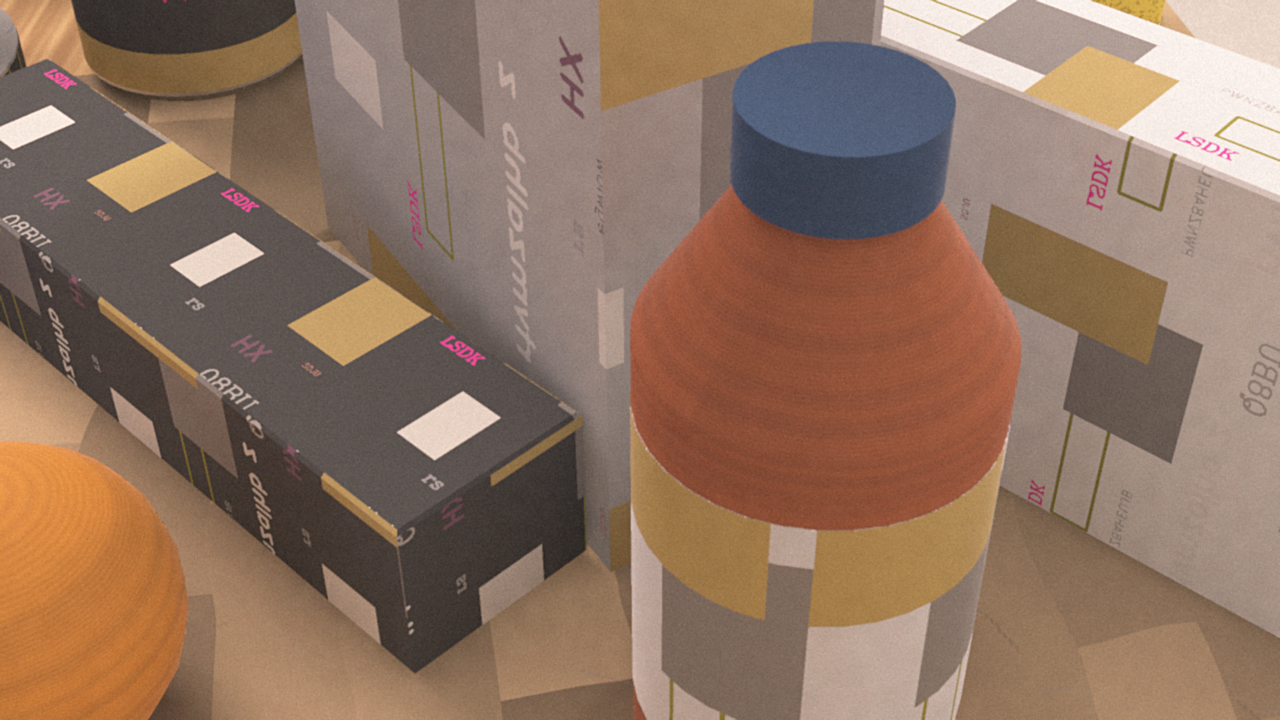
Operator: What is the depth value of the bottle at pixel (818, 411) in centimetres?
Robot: 23 cm
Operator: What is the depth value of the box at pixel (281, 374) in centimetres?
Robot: 33 cm
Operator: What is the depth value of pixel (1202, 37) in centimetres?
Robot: 233 cm
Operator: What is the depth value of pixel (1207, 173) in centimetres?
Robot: 29 cm
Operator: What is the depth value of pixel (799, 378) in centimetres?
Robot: 23 cm
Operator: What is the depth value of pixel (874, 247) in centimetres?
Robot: 23 cm
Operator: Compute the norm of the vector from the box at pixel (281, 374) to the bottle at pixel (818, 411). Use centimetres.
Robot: 14 cm
